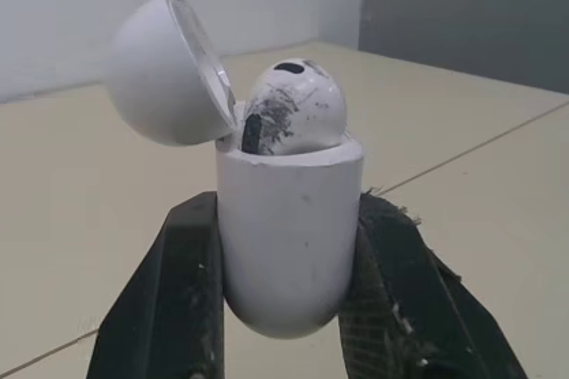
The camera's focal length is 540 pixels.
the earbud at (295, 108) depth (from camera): 7.1 centimetres
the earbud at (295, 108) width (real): 1.4 centimetres
